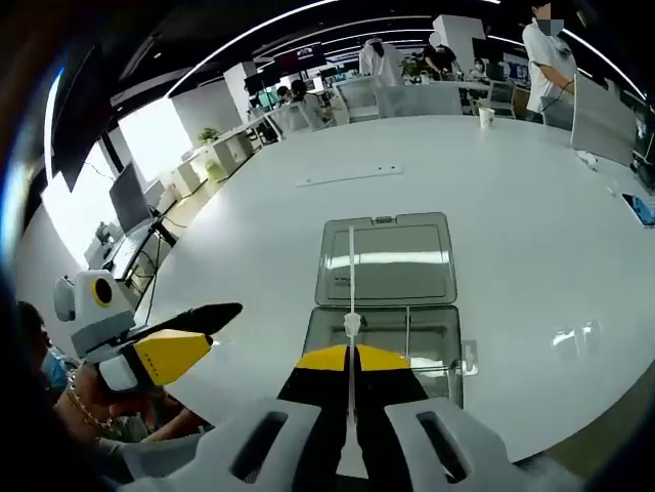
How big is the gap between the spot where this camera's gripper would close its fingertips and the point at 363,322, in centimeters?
12.5

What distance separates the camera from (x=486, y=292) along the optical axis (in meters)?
0.240

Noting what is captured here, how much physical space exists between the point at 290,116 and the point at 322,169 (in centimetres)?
156.2

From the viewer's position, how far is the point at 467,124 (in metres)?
0.688

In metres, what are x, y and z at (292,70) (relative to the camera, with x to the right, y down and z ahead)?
(-0.647, -2.258, 1.945)

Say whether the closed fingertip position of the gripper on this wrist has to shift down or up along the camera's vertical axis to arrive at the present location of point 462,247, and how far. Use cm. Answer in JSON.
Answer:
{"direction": "up", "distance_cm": 6.0}

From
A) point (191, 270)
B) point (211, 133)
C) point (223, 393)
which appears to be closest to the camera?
point (223, 393)

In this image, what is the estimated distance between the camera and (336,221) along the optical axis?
29.7 centimetres

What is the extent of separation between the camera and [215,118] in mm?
3997

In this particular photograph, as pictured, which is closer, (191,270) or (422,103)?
(191,270)

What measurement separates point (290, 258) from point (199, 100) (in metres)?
5.942

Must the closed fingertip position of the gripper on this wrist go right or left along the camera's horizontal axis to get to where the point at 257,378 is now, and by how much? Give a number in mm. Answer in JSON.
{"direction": "left", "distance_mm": 128}

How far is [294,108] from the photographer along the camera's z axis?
1635mm

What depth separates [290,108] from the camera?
1.635 metres

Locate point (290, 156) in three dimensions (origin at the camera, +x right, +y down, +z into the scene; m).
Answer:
(-0.223, -0.392, 0.820)

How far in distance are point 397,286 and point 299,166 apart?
1.963 ft

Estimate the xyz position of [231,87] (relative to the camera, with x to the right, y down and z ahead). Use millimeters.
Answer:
(-3065, -4453, 4039)

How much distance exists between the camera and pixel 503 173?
405 millimetres

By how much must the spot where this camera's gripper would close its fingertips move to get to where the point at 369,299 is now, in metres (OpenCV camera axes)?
(0.019, 0.002, 0.117)

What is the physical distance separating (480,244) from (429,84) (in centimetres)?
98.3

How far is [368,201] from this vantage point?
0.445 m

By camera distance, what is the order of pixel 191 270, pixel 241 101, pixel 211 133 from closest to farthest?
pixel 191 270
pixel 211 133
pixel 241 101

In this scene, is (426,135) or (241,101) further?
(241,101)

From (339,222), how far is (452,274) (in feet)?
0.533

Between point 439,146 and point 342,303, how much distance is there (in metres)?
0.586

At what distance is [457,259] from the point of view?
0.290m

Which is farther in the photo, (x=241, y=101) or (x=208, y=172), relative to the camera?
(x=241, y=101)
